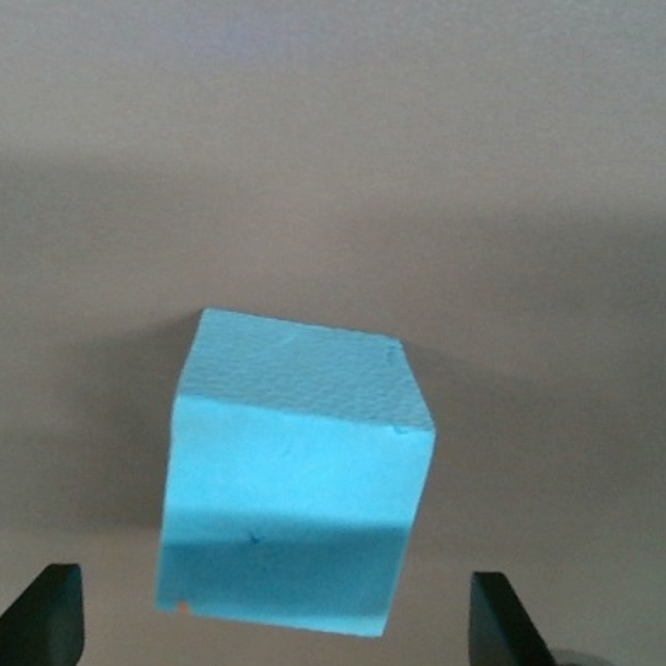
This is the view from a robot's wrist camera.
### How far across, left or right, is the light blue block at pixel [295, 476] from the jaws? Measure in inches. Return JSON. Count left as positive.
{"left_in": -0.2}

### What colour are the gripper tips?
The gripper tips are black.

### How much up-down offset separates the light blue block at pixel [295, 476] from the TCP's approach line in the tool frame? Measure in inches. Return JSON. Positive means down.
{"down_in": -1.5}

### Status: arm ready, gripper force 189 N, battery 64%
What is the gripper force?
189 N

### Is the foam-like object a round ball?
No, it is a block with flat faces and straight edges.

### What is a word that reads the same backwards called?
It is called a palindrome.

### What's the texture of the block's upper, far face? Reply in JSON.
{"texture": "bumpy"}

